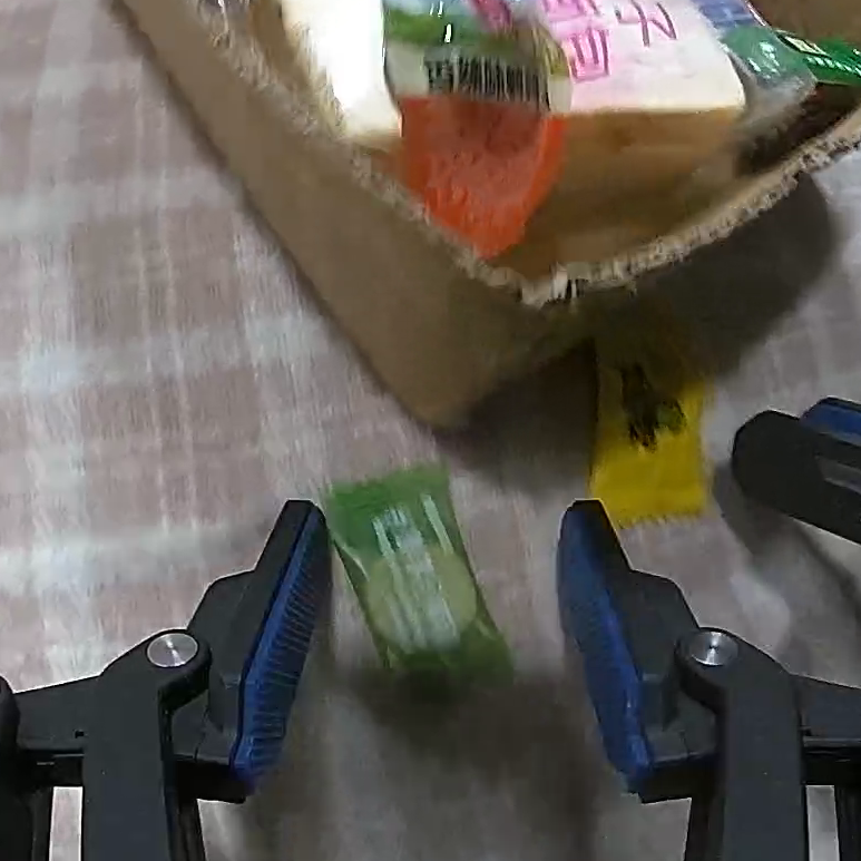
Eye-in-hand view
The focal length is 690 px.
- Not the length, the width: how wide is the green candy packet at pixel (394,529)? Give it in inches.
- 0.9 inches
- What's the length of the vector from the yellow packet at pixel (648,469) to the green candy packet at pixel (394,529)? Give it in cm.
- 5.7 centimeters
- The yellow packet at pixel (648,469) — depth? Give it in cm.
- 14.3 centimeters
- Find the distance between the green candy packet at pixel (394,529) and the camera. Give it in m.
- 0.126 meters
